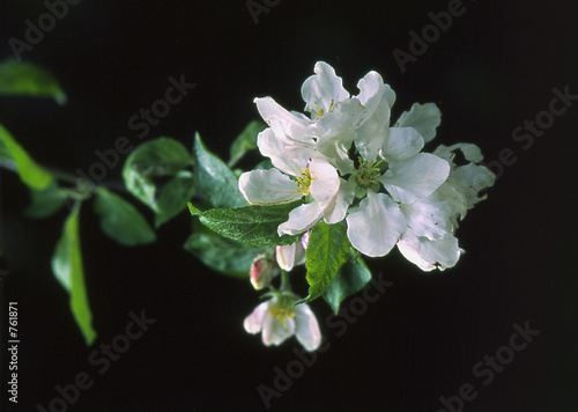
Input: I'd like the real length of the white petal at pixel [415, 177], please. Use m. Format: JSON
Output: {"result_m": 0.018}
Input: What's the range from the camera to the white petal at pixel [415, 177]? Use m. Format: JSON
Output: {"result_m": 0.242}
Input: Not the pixel distance, the real one: how far is the white petal at pixel [415, 177] from the white flower cluster at pixel [367, 170]? Use m. Format: JSON
Output: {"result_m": 0.015}
